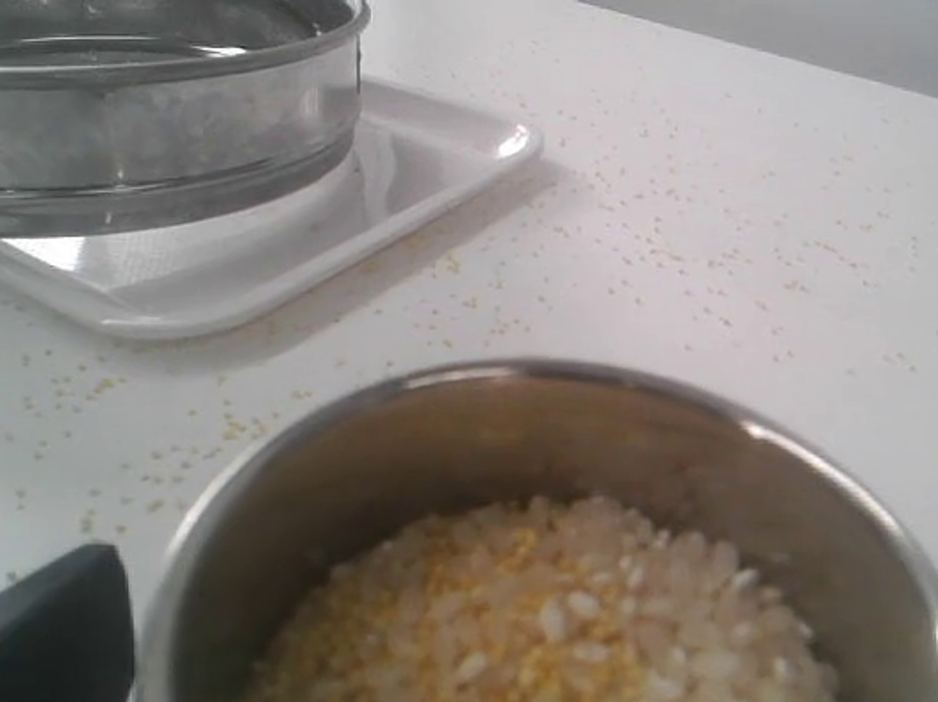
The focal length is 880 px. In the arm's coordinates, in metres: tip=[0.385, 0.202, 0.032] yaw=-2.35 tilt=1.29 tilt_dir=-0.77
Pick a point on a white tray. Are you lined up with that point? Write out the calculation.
White tray: pixel (200, 277)
Where the gripper would land if lowered vertically: (486, 622)
Gap right in the image ≈ -0.086 m
Gap up in the image ≈ 0.155 m
Image right, in the arm's axes = (cos(yaw), sin(yaw)) = (cos(-2.35), sin(-2.35)) = (-0.703, -0.711)
Image up, in the arm's axes = (-sin(yaw), cos(yaw)) = (0.711, -0.703)
Move = gap right * image right + gap up * image up = -0.086 * (-0.703, -0.711) + 0.155 * (0.711, -0.703) = (0.171, -0.048) m
Goal = tip + move = (0.385, 0.202) + (0.171, -0.048) = (0.556, 0.154) m
Length of the move = sqrt(0.171^2 + (-0.048)^2) = 0.178 m
Lined up (within 0.02 m)? 0.178 >= 0.02, so no
